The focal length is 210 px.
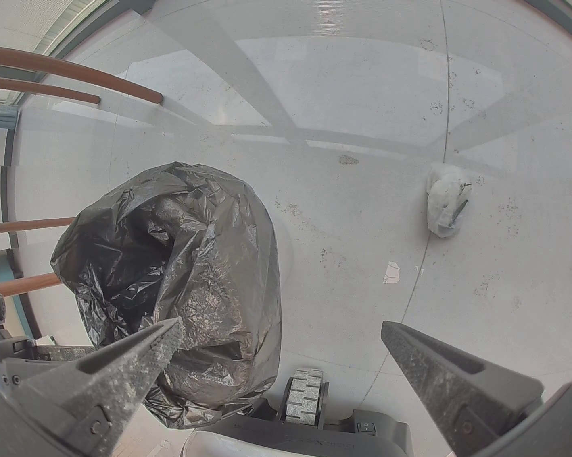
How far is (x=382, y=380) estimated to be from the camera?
36.0cm

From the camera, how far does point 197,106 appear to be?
1.173 ft

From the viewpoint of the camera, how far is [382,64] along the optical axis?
264mm

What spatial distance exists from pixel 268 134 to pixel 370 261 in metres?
0.275

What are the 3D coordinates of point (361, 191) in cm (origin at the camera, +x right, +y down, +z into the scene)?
(11.9, -5.8, 31.5)

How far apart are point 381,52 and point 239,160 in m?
0.310

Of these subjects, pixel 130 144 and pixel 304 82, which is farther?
pixel 130 144

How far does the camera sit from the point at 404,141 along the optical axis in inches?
11.12

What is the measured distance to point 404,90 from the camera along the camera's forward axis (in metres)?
0.265

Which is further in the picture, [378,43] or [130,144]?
[130,144]

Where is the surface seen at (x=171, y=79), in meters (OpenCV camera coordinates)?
(-0.252, -0.327, 0.361)

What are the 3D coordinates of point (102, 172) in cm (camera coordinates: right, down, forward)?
(-51.3, -15.4, 45.3)

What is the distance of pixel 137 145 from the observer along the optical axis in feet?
1.336

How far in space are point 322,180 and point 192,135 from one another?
0.271 metres

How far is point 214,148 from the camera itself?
365 mm

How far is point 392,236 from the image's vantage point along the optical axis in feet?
1.033

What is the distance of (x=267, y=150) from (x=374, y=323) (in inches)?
14.29

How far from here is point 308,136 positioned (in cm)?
32.0

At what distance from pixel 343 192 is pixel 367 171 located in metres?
0.050

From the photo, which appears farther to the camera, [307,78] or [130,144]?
[130,144]

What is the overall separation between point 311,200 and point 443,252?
0.783ft
